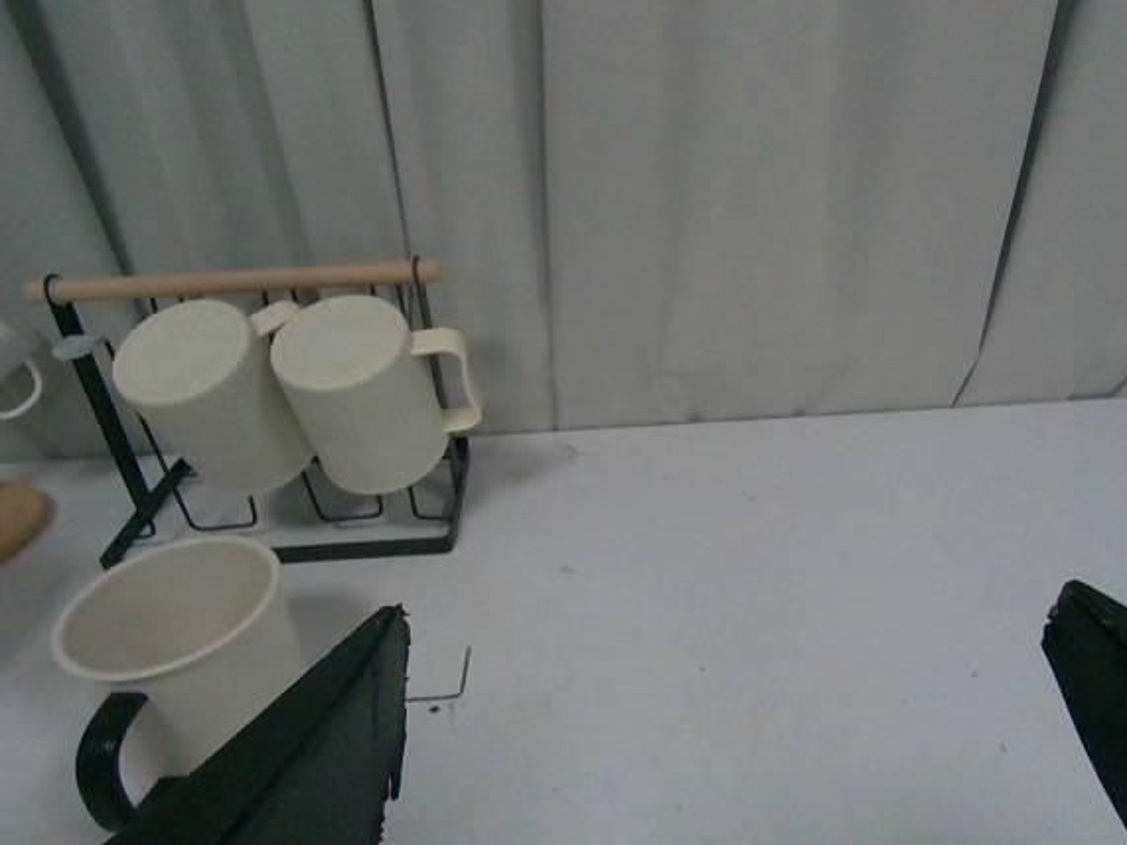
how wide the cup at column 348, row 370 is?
The cup at column 348, row 370: about 0.099 m.
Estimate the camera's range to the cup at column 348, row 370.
It's about 0.419 m away.
